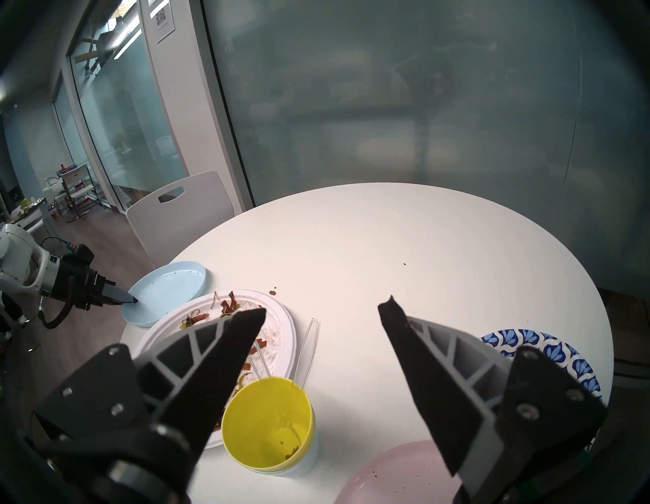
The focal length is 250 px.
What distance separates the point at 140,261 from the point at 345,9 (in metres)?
2.460

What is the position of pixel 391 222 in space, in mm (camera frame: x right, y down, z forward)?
(170, -59, 598)

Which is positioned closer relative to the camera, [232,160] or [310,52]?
[310,52]

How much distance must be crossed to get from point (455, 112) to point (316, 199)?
1.628ft

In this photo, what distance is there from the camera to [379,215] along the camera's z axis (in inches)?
24.87

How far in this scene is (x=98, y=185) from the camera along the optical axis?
3.702 meters

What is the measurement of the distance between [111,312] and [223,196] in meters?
1.361

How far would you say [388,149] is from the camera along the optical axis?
863 millimetres

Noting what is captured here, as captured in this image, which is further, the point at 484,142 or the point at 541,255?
the point at 484,142

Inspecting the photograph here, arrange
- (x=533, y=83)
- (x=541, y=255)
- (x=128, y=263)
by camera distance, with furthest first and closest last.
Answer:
(x=128, y=263)
(x=533, y=83)
(x=541, y=255)

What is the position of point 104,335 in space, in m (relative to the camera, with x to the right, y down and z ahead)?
(-1.447, 0.601, 1.404)

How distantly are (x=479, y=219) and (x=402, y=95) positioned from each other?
18.40 inches

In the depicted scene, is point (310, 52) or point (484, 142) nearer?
point (484, 142)

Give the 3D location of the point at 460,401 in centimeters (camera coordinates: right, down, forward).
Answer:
(4.0, 4.4, 6.3)

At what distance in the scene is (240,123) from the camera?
1.143 m

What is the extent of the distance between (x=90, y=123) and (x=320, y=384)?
417.2cm

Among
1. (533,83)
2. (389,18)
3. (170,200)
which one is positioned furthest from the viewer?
(170,200)

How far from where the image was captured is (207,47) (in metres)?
0.961

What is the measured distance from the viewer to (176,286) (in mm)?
503

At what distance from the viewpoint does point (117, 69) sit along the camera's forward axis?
5.187 ft

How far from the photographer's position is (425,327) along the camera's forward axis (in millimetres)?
94

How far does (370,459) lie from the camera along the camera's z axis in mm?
221

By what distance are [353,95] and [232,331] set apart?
0.922 metres
